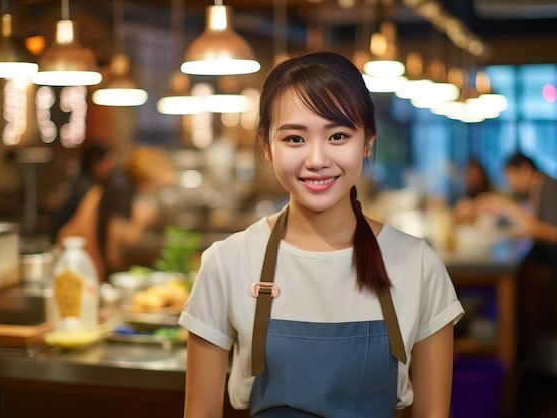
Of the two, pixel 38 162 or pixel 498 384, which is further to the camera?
pixel 38 162

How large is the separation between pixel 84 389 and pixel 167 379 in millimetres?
411

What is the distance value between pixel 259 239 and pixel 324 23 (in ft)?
36.7

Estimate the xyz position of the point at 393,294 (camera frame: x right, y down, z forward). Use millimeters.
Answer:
(296, 220, 2265)

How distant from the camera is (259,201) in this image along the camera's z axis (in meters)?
11.7

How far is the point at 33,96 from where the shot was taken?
843 cm

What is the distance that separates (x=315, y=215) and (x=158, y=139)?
32.8 feet

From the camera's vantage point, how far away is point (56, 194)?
30.3ft

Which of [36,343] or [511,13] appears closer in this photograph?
[36,343]

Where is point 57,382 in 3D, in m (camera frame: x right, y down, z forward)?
(-0.86, 0.67, 3.41)

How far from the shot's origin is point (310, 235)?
7.60 feet

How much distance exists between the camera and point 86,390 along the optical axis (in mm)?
3457

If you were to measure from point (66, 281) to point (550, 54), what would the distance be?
11785mm

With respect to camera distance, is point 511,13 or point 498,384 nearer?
point 498,384

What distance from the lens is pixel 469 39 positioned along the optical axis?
980 cm

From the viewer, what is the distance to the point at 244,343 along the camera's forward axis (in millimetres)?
2261

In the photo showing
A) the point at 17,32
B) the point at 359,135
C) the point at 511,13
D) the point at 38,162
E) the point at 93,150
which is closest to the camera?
the point at 359,135

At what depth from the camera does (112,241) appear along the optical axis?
7.14 meters

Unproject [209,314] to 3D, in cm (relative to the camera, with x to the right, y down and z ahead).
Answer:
(-18, 28, 230)

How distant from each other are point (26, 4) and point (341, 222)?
4226mm

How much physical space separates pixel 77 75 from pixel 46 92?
567 centimetres

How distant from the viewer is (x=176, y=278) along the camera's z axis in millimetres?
4473

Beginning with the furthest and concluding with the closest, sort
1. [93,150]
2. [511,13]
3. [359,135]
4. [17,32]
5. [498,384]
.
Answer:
1. [511,13]
2. [93,150]
3. [498,384]
4. [17,32]
5. [359,135]
